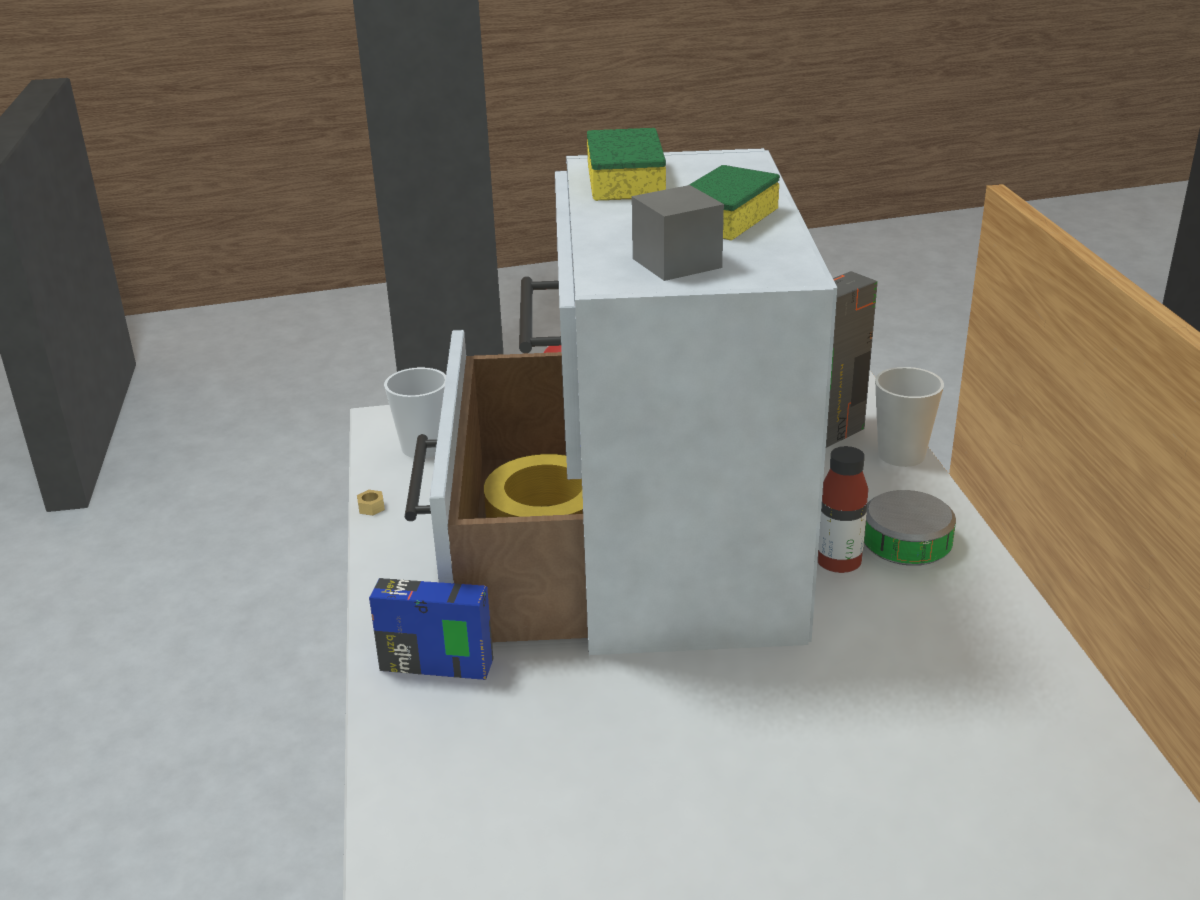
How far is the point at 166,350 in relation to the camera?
3.645 metres

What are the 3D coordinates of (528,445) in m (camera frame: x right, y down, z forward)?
(-0.075, -0.005, 1.358)

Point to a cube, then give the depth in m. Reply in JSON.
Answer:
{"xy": [677, 232], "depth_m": 0.946}

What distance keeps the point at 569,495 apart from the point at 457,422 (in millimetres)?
154

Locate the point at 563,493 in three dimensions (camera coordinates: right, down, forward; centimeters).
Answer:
(-3.6, 4.3, 127.3)

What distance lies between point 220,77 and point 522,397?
8.752ft

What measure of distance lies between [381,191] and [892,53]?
209.3cm

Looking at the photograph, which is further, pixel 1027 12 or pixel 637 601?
pixel 1027 12

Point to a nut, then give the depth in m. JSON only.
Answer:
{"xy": [370, 502], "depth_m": 1.294}

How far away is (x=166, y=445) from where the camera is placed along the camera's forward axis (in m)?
3.177

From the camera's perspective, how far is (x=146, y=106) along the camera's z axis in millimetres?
3589

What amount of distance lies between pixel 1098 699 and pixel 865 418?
48.2cm

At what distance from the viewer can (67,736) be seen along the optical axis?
2.286 meters

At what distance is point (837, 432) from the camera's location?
4.564 feet

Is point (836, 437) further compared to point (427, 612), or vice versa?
point (836, 437)

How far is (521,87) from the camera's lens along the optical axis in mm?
3843

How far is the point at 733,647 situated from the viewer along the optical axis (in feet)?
3.618

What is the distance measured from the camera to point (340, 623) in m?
2.545

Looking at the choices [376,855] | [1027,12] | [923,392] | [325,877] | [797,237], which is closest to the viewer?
[376,855]
